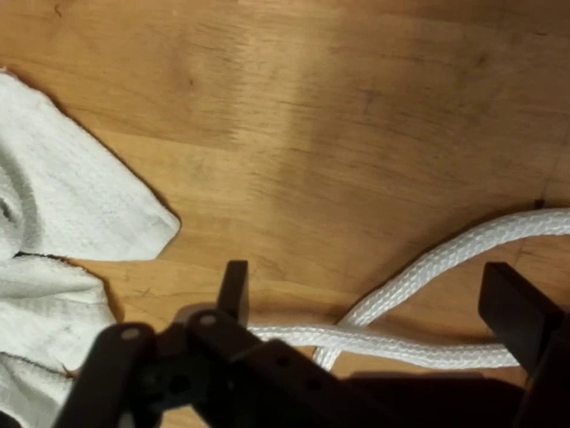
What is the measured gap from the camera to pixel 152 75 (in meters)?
0.231

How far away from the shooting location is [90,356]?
99 millimetres

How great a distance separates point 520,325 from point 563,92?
132 mm

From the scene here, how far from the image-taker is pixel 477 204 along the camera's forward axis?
9.33 inches

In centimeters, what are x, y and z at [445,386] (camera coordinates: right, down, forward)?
(3.4, 3.7, 9.4)

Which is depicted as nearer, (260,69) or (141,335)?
(141,335)

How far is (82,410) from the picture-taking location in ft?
0.272

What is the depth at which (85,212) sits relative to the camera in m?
0.263

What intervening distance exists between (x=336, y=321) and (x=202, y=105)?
15.7 cm

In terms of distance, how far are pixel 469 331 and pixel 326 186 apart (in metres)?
0.131

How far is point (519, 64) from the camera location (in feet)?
0.675

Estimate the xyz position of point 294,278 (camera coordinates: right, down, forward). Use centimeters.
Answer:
(0.6, 4.1, 27.3)

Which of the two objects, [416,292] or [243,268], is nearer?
[243,268]

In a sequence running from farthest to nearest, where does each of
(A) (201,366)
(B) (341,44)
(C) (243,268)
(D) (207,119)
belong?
(D) (207,119)
(B) (341,44)
(C) (243,268)
(A) (201,366)

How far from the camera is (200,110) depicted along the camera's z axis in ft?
0.773

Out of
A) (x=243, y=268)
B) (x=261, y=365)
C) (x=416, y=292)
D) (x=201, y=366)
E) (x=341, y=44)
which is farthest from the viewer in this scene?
(x=416, y=292)

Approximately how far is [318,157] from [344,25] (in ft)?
0.220

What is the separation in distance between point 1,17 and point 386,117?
20.8cm

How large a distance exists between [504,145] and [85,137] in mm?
225

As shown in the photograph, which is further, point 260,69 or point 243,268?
point 260,69

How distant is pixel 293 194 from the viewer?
24.9cm

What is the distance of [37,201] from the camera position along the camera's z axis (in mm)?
261

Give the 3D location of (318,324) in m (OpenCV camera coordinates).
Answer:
(0.021, 0.070, 0.276)
